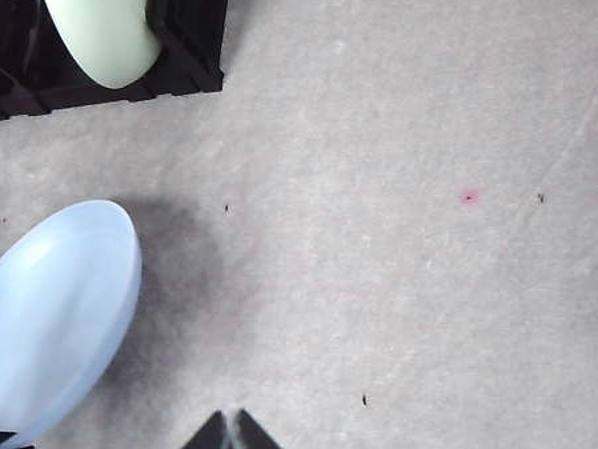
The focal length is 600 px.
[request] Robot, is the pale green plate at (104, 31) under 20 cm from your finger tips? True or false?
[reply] false
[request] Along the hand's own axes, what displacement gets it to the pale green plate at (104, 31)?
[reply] 7.4 cm to the left; 9.7 cm up; 27.0 cm forward
